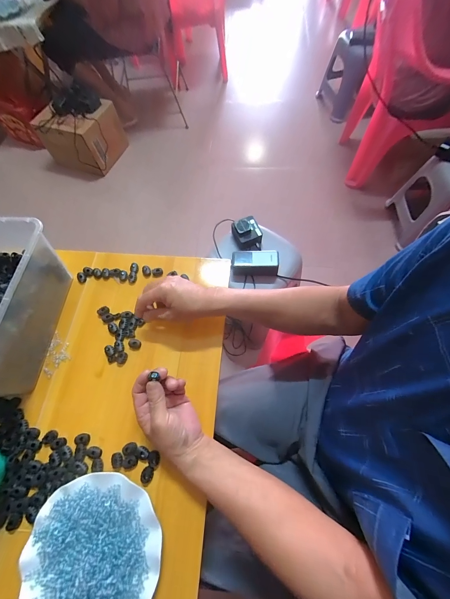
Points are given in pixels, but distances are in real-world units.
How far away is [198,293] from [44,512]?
0.381 m

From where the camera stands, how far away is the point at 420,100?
3.086ft

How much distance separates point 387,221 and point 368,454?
3.789ft

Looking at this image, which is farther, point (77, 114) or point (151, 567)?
point (77, 114)

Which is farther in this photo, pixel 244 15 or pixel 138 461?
pixel 244 15

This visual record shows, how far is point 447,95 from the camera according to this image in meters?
0.907

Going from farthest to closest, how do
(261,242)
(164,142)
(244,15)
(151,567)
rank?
1. (244,15)
2. (164,142)
3. (261,242)
4. (151,567)

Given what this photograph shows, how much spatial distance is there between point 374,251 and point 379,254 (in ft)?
0.087

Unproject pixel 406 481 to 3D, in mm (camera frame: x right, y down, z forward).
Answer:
(178, 179, 255)

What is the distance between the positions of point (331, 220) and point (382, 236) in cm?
24.3

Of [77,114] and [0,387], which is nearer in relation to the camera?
[0,387]

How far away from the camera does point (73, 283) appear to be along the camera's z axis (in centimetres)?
53.9

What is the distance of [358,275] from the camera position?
122.8 cm

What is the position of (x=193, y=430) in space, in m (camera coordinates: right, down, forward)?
(-0.047, 0.196, 0.389)

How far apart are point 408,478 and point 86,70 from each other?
6.415ft

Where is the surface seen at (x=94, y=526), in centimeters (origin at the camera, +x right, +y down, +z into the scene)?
(-17.8, 31.2, 35.7)

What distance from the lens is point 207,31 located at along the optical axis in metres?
1.421

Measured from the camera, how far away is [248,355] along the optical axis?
97.5 centimetres

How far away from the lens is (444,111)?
37.67 inches

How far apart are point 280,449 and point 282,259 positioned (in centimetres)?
50.1

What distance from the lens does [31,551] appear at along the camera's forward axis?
0.351 m

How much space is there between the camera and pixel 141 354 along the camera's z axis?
47.6cm

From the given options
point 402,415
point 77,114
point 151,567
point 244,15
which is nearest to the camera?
point 402,415
